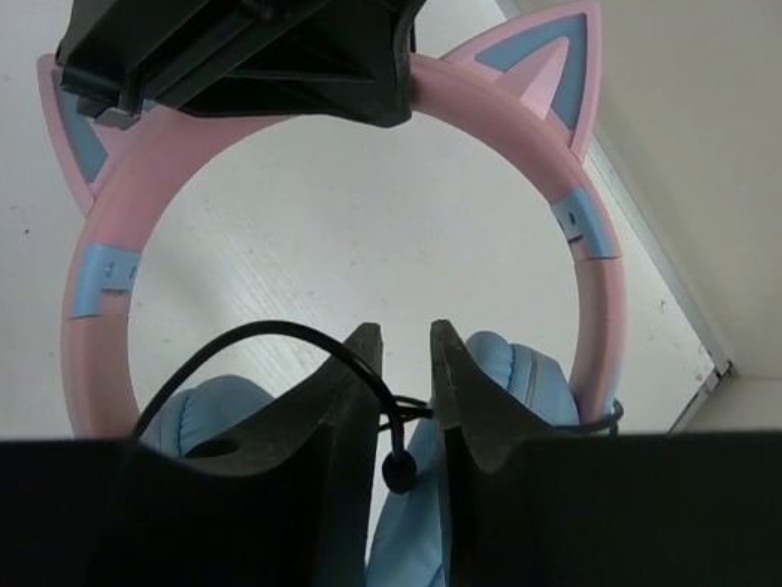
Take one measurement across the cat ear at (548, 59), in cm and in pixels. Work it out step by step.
True size: about 3.8 cm
Edge pixels: (520, 98), (591, 0)
Size in pixels = sqrt((591 - 520)^2 + (98 - 0)^2) = 121 px
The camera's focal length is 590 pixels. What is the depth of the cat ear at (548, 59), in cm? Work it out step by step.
Distance from the camera = focal length * true size / size in pixels = 590 * 3.8 / 121 = 18.5 cm
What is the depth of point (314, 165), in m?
0.51
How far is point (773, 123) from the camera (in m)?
0.53
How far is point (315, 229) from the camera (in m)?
0.50
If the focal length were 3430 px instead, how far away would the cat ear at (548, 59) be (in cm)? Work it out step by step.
Distance from the camera = focal length * true size / size in pixels = 3430 * 3.8 / 121 = 107.7 cm
